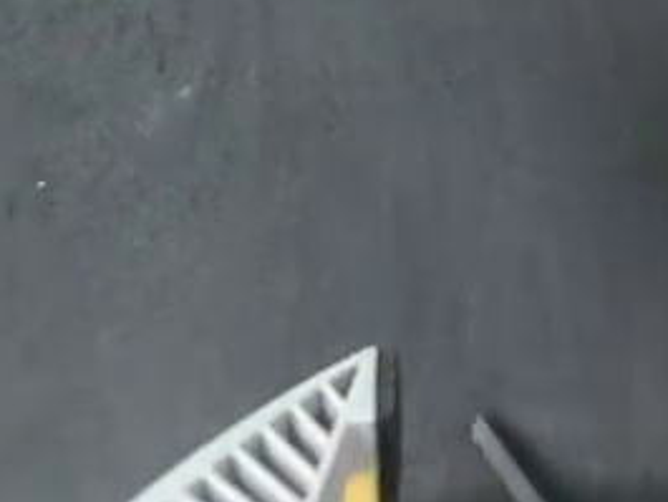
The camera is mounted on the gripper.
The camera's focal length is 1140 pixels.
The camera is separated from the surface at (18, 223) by 19.3 centimetres.
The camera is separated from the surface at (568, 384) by 17.1 centimetres.
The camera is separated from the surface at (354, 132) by 17.6 centimetres.
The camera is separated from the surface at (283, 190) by 18.0 centimetres.
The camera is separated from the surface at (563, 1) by 16.6 centimetres.
